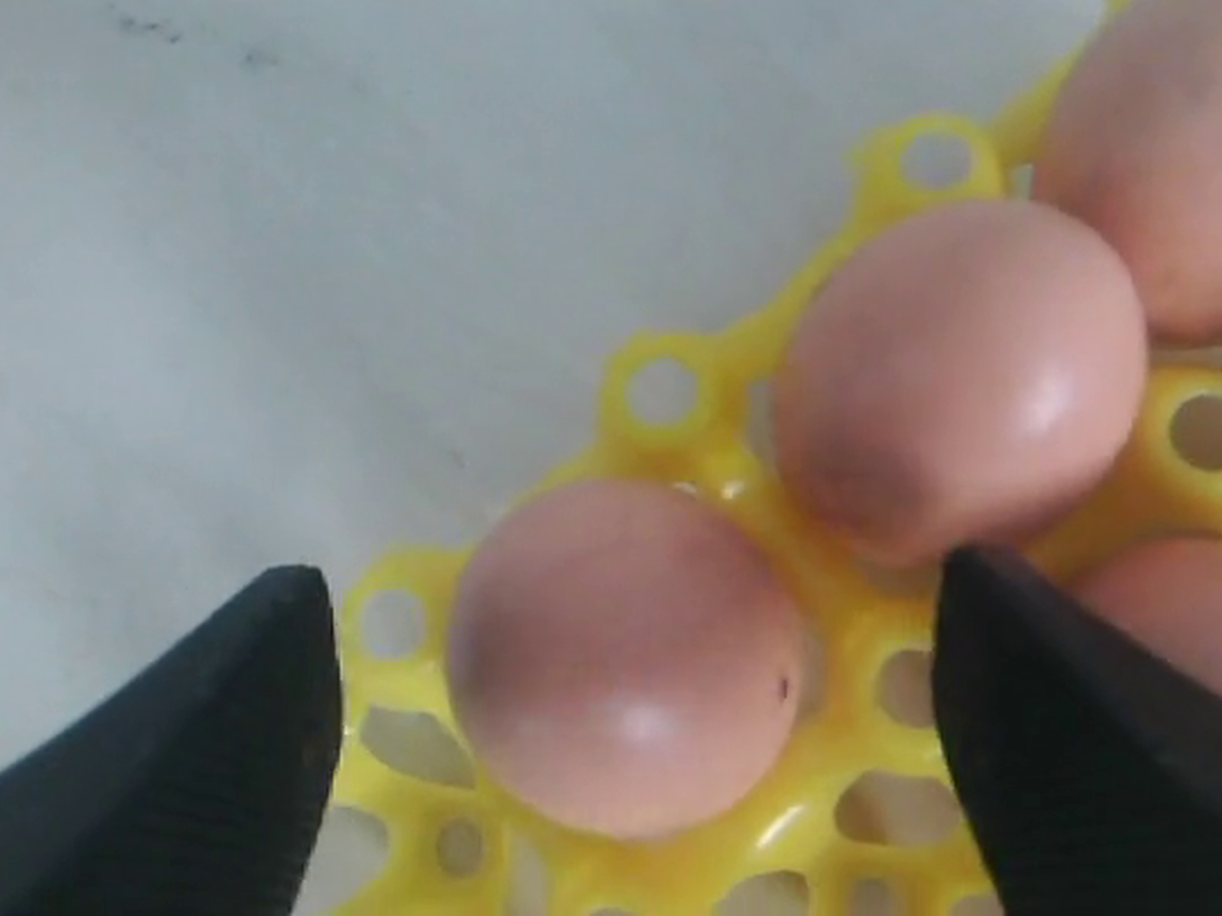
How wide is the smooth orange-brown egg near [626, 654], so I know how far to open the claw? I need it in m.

0.041m

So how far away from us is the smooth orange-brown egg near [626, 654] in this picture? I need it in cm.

12.3cm

